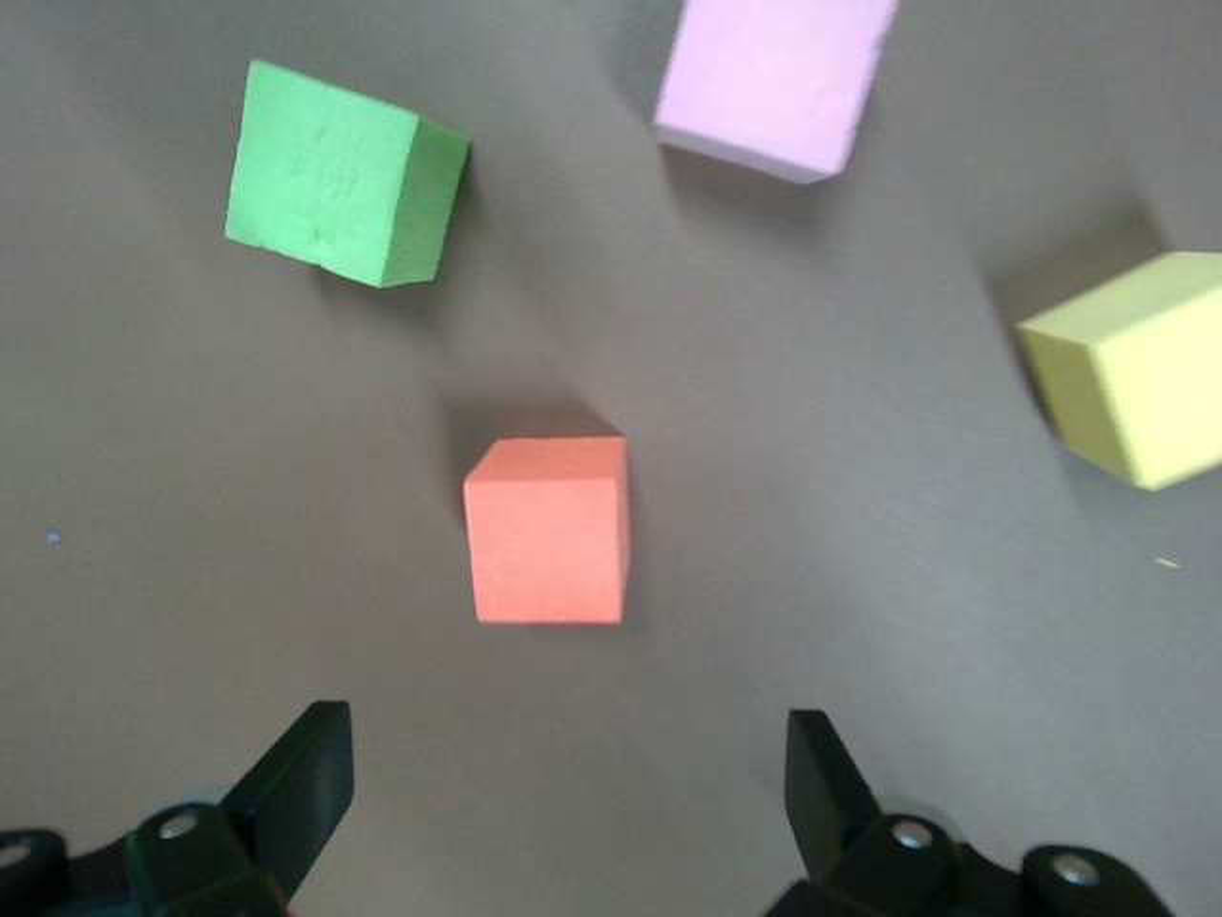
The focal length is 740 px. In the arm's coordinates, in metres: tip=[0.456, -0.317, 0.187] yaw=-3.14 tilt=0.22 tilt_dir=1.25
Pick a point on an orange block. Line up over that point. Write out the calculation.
Orange block: pixel (550, 528)
Spot straight below the gripper: (612, 532)
Error right in the picture ≈ -0.024 m
Error up in the picture ≈ 0.002 m
Picture right, in the arm's axes = (cos(yaw), sin(yaw)) = (cos(-3.14), sin(-3.14)) = (-1.000, -0.002)
Picture up, in the arm's axes = (-sin(yaw), cos(yaw)) = (0.002, -1.000)
Move = error right × picture right + error up × picture up = -0.024 × (-1.000, -0.002) + 0.002 × (0.002, -1.000) = (0.024, -0.002) m
Target = tip + move = (0.456, -0.317) + (0.024, -0.002) = (0.480, -0.319) m
Length of the move = √(0.024² + (-0.002)²) = 0.024 m
Already lined up (within 0.02 m)? 0.024 ≥ 0.02, so no
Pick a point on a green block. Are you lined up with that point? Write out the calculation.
Green block: pixel (342, 170)
Spot straight below the gripper: (612, 532)
Error right in the picture ≈ -0.091 m
Error up in the picture ≈ 0.133 m
Picture right, in the arm's axes = (cos(yaw), sin(yaw)) = (cos(-3.14), sin(-3.14)) = (-1.000, -0.002)
Picture up, in the arm's axes = (-sin(yaw), cos(yaw)) = (0.002, -1.000)
Move = error right × picture right + error up × picture up = -0.091 × (-1.000, -0.002) + 0.133 × (0.002, -1.000) = (0.091, -0.133) m
Target = tip + move = (0.456, -0.317) + (0.091, -0.133) = (0.547, -0.450) m
Length of the move = √(0.091² + (-0.133)²) = 0.161 m
Lined up (within 0.02 m)? 0.161 ≥ 0.02, so no
